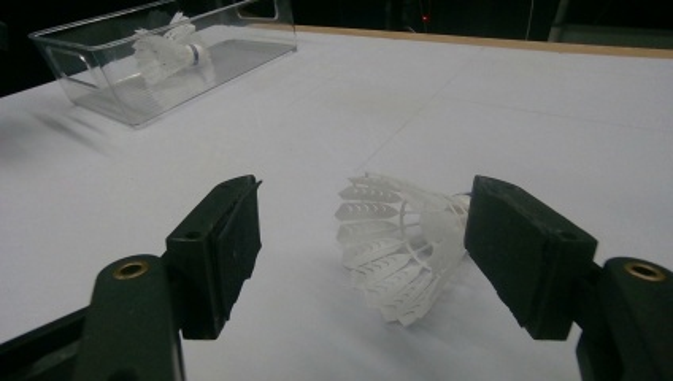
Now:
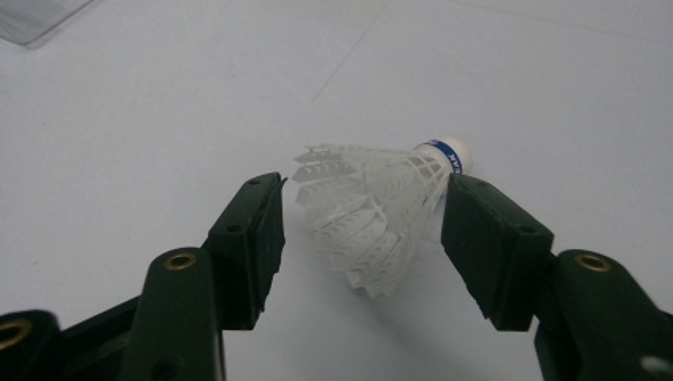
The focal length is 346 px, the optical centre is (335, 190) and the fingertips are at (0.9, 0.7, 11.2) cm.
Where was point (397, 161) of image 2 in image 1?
[440, 204]
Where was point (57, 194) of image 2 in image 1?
[128, 228]
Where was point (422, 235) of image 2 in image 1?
[457, 280]
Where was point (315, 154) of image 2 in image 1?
[357, 190]
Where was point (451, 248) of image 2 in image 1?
[477, 252]
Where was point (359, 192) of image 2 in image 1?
[395, 236]
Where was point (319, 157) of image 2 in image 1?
[361, 195]
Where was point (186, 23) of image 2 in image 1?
[258, 115]
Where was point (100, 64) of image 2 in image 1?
[185, 140]
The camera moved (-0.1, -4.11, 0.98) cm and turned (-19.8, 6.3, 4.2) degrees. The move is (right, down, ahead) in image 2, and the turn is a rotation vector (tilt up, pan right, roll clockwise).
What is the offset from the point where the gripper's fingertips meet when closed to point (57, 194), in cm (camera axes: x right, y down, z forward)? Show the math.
Match in image 1: (128, 228)
Lens distortion: small
Corrected for the turn = (128, 228) rotated by (19.8, -6.3, -4.2) degrees = (68, 123)
Parallax in y = 123 - 194 = -71 px
Pixels from centre = 123 - 190 = -67 px
Depth = (focal length × move down - pixels from centre × move ahead) / parallax = (346 × (-4.11) - (-67) × 0.98) / (-71) = (-1422.06 - (-65.66)) / (-71) = -1356.4 / (-71) = 19.1 cm
Right of the camera = (x - centre x) × depth / focal length = (57 - 335) × 19.1 / 346 = -15.3 cm
Down from the camera = (y - centre y) × depth / focal length = (194 - 190) × 19.1 / 346 = 0.2 cm
Offset = (right, down, depth) - fingertips = (-15.3, 0.2, 19.1) - (0.9, 0.7, 11.2) = (-16.2, -0.5, 7.9) cm
Between the fingers? no
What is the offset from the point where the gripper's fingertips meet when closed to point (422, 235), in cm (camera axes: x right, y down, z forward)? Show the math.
Match in image 1: (457, 280)
Lens distortion: small
Corrected for the turn = (457, 280) rotated by (19.8, -6.3, -4.2) degrees = (415, 150)
Parallax in y = 150 - 235 = -85 px
Pixels from centre = 150 - 190 = -40 px
Depth = (focal length × move down - pixels from centre × move ahead) / parallax = (346 × (-4.11) - (-40) × 0.98) / (-85) = (-1422.06 - (-39.2)) / (-85) = -1382.86 / (-85) = 16.3 cm
Right of the camera = (x - centre x) × depth / focal length = (422 - 335) × 16.3 / 346 = 4.1 cm
Down from the camera = (y - centre y) × depth / focal length = (235 - 190) × 16.3 / 346 = 2.1 cm
Offset = (right, down, depth) - fingertips = (4.1, 2.1, 16.3) - (0.9, 0.7, 11.2) = (3.2, 1.4, 5.1) cm
Between the fingers? no
